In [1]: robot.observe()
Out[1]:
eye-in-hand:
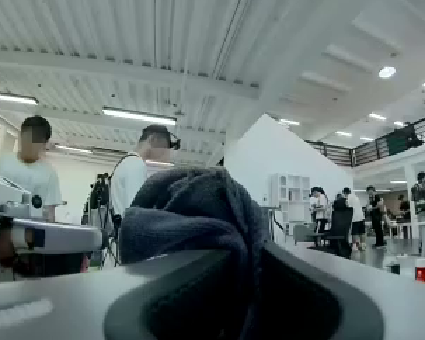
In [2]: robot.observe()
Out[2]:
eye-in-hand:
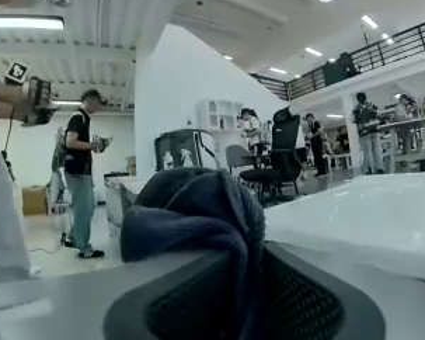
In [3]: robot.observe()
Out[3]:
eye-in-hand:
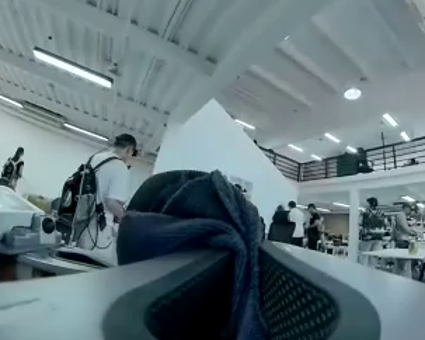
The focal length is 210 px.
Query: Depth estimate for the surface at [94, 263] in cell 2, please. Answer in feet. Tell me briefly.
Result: I'd say 6.5 feet.
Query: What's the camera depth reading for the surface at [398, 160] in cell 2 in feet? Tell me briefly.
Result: Approximately 4.8 feet.
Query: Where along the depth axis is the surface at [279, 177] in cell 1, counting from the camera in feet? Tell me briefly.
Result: I'd say 15.8 feet.
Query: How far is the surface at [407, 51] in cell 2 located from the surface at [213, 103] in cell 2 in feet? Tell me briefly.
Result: Around 17.6 feet, point to point.
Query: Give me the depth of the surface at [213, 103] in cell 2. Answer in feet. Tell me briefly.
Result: The depth is 13.9 feet.
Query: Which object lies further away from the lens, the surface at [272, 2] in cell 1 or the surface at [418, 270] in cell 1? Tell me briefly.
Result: The surface at [272, 2] in cell 1 is farther.
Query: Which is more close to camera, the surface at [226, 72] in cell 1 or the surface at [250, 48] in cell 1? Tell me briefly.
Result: That would be the surface at [250, 48] in cell 1.
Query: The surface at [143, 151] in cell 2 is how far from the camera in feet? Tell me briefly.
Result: The depth is 10.7 feet.
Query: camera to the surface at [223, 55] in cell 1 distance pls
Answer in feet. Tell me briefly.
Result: Roughly 7.3 feet.
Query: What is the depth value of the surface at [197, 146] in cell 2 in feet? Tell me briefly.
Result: Depth: 9.3 feet.
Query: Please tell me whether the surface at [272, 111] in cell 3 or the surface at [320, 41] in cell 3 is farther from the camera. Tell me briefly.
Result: I'd go with the surface at [272, 111] in cell 3.
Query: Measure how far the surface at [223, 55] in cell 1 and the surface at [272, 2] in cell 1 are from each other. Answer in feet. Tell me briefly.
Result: roughly 2.9 feet
